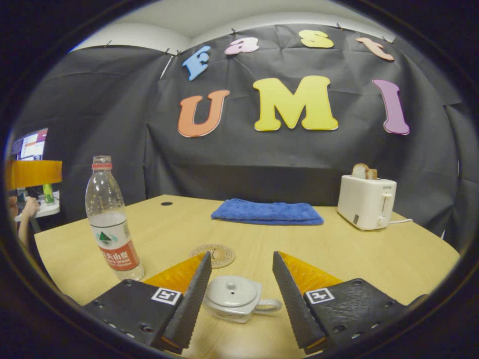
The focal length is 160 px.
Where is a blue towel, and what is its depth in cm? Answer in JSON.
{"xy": [238, 211], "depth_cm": 58.4}
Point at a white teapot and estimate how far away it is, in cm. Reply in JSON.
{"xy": [232, 302], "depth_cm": 12.0}
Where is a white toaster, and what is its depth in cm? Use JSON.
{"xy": [367, 195], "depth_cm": 35.5}
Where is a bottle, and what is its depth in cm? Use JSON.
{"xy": [103, 197], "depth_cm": 16.1}
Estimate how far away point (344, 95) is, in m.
0.46
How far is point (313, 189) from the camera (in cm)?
65.1
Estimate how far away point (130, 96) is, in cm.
70.2
